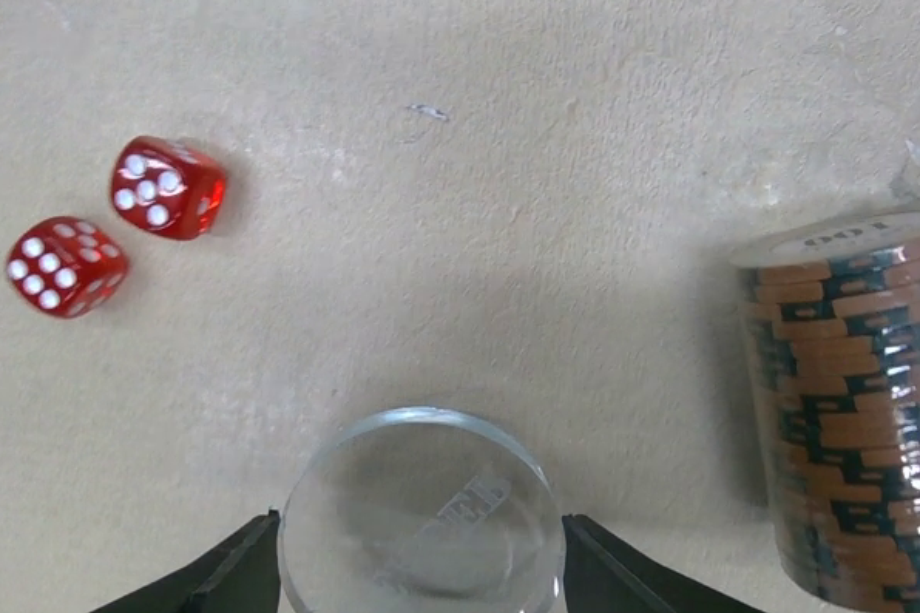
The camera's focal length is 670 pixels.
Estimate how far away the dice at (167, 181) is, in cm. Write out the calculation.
Real size ≈ 2.0 cm
Edge pixels: (148, 232), (183, 144)
Apparent size = sqrt((183 - 148)^2 + (232 - 144)^2) = 95 px
Depth = focal length * real size / apparent size = 670 * 2.0 / 95 = 14.1 cm
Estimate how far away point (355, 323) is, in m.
0.158
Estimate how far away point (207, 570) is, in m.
0.103
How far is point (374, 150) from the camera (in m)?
0.147
